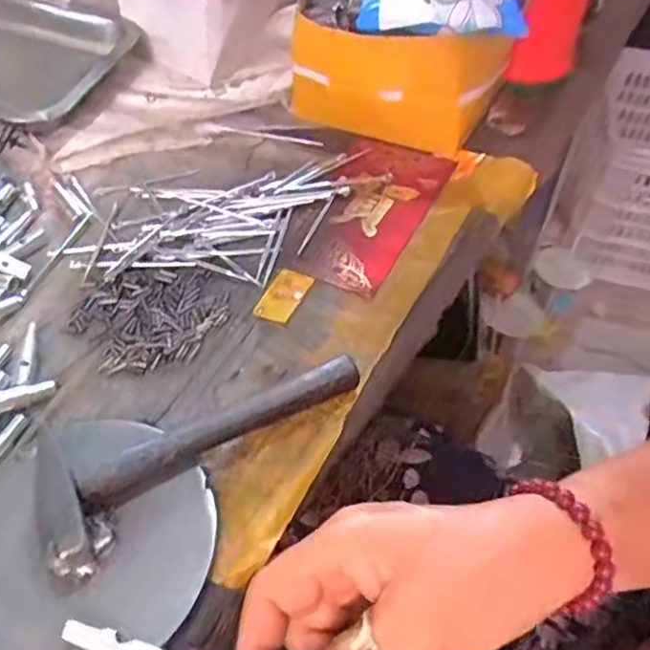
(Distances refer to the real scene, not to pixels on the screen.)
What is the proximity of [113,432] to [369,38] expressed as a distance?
32.3 centimetres

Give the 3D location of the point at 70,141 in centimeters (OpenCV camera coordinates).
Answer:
(-22.1, -15.9, 53.2)

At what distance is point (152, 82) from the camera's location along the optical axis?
597 mm

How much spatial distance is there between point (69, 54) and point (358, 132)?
32.7 centimetres

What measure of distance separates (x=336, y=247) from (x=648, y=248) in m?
1.043

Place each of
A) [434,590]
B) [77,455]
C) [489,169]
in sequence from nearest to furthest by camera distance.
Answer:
[434,590] → [77,455] → [489,169]

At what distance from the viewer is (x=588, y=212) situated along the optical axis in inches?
48.62

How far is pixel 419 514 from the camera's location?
0.898ft

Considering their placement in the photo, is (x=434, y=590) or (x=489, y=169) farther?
(x=489, y=169)

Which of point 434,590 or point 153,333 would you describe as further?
point 153,333

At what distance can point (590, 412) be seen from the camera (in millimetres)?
824

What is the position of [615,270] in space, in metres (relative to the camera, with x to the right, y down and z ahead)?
(0.582, -0.112, 1.302)

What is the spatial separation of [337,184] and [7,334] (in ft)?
0.840

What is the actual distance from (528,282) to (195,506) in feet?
2.886

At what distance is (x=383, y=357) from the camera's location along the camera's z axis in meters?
0.389

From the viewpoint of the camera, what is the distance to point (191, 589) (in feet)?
0.963

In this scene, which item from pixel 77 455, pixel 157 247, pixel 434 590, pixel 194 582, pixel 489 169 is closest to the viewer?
pixel 434 590

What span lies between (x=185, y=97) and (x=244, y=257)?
0.754 feet

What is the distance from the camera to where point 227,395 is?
367 millimetres

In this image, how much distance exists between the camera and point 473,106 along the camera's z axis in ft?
1.636

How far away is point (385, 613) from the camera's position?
0.829 feet

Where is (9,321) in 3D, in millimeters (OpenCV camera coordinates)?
(-208, -2, 409)

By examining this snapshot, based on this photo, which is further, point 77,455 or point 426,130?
point 426,130
